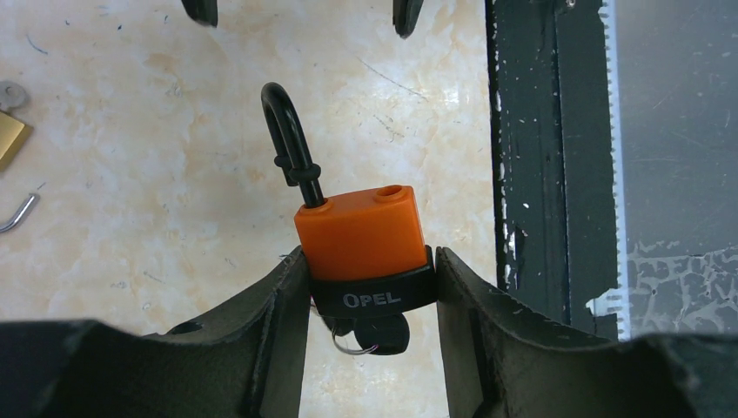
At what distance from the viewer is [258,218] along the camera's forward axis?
0.999 feet

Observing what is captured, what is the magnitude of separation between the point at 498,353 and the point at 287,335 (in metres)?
0.054

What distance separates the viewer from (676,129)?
0.376 m

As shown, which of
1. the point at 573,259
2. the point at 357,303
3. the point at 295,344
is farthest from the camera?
the point at 573,259

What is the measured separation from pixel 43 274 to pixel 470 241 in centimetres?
33.8

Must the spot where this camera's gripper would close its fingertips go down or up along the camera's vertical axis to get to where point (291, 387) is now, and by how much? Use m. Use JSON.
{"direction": "down", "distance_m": 0.030}

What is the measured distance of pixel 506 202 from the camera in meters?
0.344

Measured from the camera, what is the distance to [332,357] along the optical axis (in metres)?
0.314

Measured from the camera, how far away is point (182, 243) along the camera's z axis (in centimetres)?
29.3

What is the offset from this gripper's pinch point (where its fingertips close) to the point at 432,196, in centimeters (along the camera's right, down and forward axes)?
(5.0, -3.0, 18.3)

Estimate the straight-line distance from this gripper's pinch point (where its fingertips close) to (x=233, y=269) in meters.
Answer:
0.191

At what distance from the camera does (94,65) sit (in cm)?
28.3

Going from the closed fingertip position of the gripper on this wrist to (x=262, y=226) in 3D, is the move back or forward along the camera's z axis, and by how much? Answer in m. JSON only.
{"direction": "forward", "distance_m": 0.156}

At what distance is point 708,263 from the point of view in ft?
1.243

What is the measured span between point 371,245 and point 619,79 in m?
0.367

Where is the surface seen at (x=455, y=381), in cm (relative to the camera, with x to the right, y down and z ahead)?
(2.2, 4.8, 10.4)

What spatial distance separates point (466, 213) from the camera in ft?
1.110

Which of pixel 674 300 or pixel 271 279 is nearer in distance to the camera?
pixel 271 279

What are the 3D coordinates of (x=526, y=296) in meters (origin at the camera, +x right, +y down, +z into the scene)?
(0.140, 0.081, 0.346)

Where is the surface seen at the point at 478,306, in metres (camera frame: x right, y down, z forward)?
(0.024, 0.023, 0.088)

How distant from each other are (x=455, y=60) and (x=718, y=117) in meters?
0.289

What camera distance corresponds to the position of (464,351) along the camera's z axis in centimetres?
9.1

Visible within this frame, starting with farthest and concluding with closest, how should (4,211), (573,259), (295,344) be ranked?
(573,259) → (4,211) → (295,344)

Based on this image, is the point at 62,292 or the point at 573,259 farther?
the point at 573,259

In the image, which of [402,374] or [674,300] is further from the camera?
[674,300]

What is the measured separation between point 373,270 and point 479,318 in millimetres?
51

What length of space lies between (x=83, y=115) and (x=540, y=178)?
0.383m
